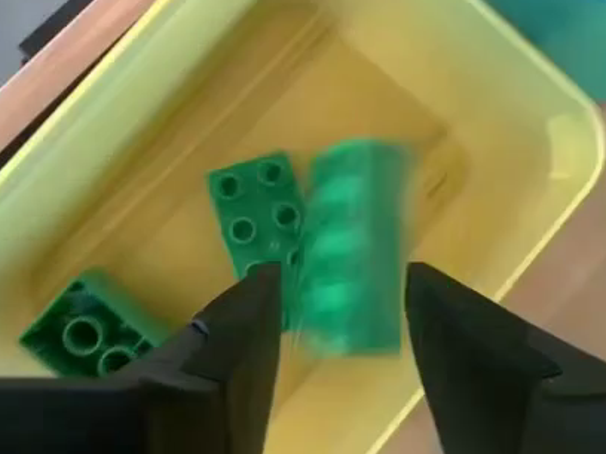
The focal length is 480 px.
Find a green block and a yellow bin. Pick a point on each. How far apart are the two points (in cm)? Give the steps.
Green block: pixel (253, 189), depth ~ 17.3 cm
Yellow bin: pixel (315, 40), depth ~ 19.5 cm
Offset in the image plane ~ 6.5 cm
Depth offset = 19.5 - 17.3 = 2.2 cm
Distance = sqrt(offset in the image plane**2 + depth offset**2) = sqrt(6.5**2 + 2.2**2) = 6.9 cm
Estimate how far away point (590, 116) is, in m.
0.14
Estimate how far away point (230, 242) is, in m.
0.17
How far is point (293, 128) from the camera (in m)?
0.20
